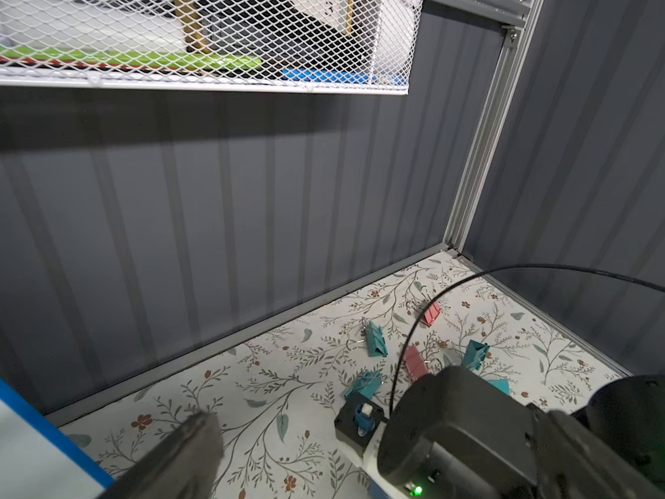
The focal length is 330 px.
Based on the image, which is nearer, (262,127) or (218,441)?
(218,441)

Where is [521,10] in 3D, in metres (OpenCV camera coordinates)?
(0.329, -0.389, 0.530)

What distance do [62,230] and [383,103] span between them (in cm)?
40.8

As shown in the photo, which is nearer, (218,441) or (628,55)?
(218,441)

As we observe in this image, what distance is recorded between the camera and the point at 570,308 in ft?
2.056

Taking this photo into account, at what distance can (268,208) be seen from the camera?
0.470 meters

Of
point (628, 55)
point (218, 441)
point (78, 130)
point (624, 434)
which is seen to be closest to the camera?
point (218, 441)

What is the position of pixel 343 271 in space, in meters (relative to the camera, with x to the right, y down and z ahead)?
(0.025, 0.037, 0.638)

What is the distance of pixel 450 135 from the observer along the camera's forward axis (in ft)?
2.051

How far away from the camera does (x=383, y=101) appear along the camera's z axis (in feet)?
1.609

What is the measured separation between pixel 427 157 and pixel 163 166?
1.450 ft

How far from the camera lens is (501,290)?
0.652m

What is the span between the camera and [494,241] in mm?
731

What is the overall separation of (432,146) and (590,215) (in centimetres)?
31.2

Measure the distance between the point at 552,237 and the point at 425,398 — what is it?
0.603 m

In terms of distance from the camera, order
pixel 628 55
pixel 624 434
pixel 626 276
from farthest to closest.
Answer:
pixel 626 276 → pixel 628 55 → pixel 624 434

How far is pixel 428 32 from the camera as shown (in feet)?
1.557

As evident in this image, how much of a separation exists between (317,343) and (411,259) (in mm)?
301

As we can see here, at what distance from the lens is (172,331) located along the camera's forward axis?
0.483 m

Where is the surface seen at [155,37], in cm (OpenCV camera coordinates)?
(-11.2, -12.8, 22.7)

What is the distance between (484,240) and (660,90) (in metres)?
0.397

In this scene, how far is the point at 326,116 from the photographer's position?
0.448 meters

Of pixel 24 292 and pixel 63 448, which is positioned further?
pixel 24 292
